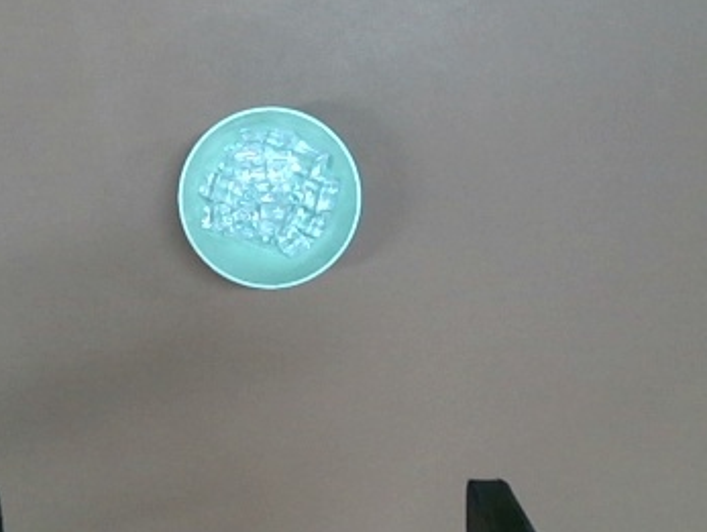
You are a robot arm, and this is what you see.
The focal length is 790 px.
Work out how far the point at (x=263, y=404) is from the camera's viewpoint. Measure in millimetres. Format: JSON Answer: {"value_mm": 659}
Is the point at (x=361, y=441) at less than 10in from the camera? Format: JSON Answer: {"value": false}
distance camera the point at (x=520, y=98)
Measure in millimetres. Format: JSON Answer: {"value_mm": 629}
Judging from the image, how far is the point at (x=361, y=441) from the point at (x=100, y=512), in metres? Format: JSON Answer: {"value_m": 0.228}
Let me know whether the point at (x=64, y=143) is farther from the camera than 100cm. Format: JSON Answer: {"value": false}
